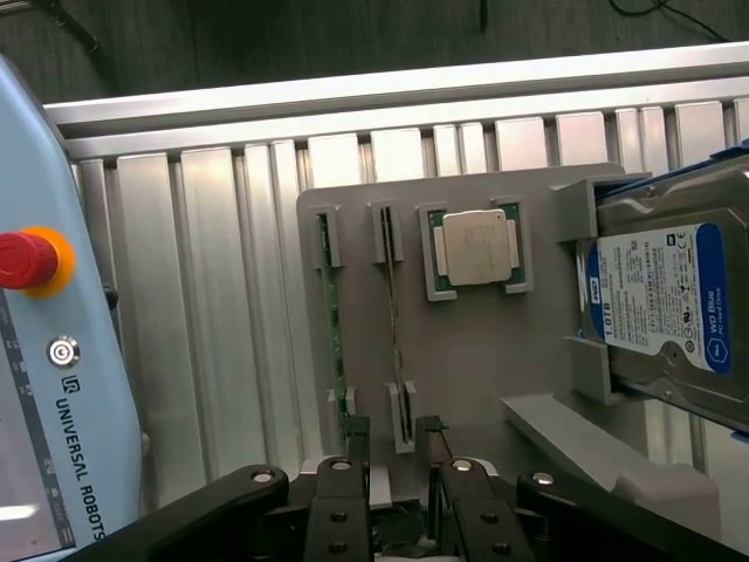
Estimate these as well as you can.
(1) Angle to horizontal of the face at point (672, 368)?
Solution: 88 degrees
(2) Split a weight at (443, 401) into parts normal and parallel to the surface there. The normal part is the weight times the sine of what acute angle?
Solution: 90 degrees
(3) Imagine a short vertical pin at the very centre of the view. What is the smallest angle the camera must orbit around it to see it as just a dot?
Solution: 2 degrees
